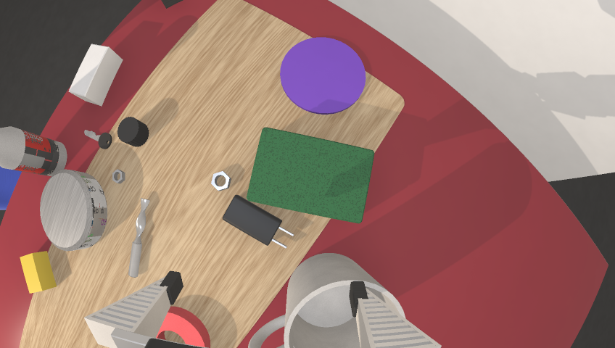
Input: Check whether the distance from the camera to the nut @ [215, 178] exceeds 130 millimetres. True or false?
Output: True
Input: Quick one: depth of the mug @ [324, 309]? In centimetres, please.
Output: Approx. 25.5 centimetres
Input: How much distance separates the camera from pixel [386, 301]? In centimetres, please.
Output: Approx. 18.9 centimetres
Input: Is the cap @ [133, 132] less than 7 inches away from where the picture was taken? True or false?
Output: False
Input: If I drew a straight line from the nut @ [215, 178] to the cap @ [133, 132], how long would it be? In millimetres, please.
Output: Approx. 96 millimetres
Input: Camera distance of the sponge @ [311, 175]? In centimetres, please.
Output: Approx. 23.4 centimetres
